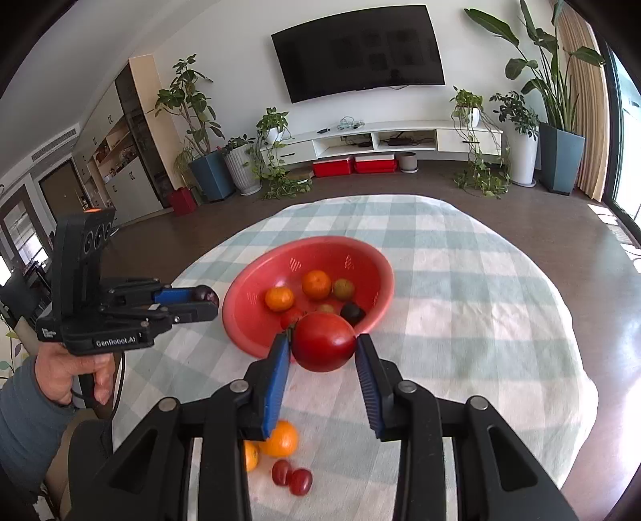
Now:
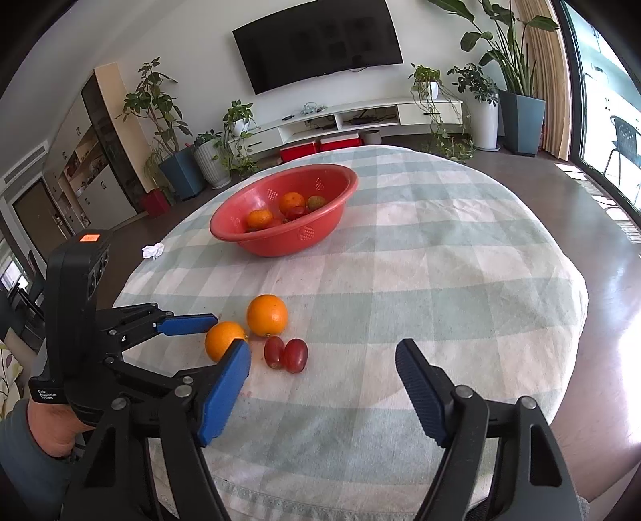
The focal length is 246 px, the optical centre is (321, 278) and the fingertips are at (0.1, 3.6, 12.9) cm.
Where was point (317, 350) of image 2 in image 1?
[322, 476]
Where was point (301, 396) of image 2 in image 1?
[301, 513]
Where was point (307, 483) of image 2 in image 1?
out of view
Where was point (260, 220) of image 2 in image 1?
[279, 302]
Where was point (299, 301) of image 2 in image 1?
[311, 421]
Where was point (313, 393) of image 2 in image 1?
[311, 513]
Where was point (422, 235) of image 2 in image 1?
[451, 358]
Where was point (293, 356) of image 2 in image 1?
[298, 482]
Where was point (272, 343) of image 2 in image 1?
[280, 466]
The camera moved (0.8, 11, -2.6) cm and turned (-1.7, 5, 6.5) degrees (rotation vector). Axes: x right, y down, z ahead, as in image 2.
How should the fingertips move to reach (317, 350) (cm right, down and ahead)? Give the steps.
In image 1: (322, 476)
Lens distortion: too large to triangulate
Depth ≈ 19.4 cm
Right of the camera = (x - centre x) × depth / focal length = (317 - 321) × 19.4 / 246 = -0.3 cm
Down from the camera = (y - centre y) × depth / focal length = (350 - 278) × 19.4 / 246 = 5.7 cm
Offset = (right, down, depth) - fingertips = (-0.3, 5.7, 19.4) - (0.1, 3.6, 12.9) = (-0.4, 2.1, 6.5) cm
Between the fingers? no
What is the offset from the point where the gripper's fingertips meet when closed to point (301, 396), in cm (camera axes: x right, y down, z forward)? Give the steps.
In image 1: (301, 513)
Lens distortion: too large to triangulate
Depth ≈ 16.7 cm
Right of the camera ≈ -1.4 cm
Down from the camera ≈ 8.7 cm
Offset = (right, down, depth) - fingertips = (-1.4, 8.7, 16.7) - (0.1, 3.6, 12.9) = (-1.5, 5.1, 3.8) cm
Between the fingers? no
